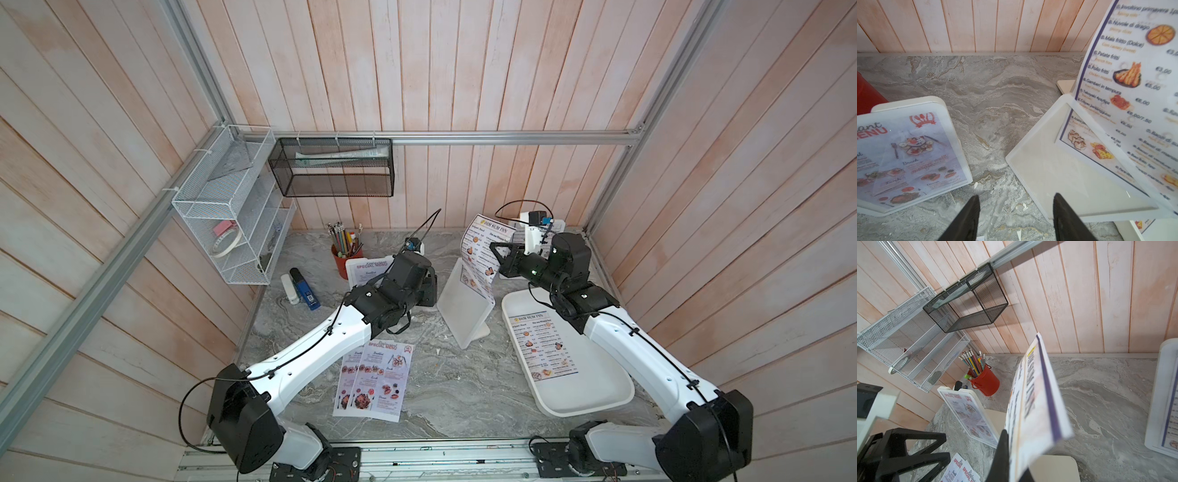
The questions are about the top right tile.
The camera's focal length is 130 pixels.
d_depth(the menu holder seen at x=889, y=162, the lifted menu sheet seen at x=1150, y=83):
42 millimeters
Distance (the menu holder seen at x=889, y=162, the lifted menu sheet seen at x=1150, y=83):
274 millimeters
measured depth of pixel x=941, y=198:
271 millimeters
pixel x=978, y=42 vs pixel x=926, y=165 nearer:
Pixel x=926, y=165
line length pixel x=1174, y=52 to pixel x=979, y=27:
438 millimeters
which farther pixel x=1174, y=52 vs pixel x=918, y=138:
Pixel x=918, y=138
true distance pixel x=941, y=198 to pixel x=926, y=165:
126 millimeters
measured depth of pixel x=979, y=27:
407 millimeters
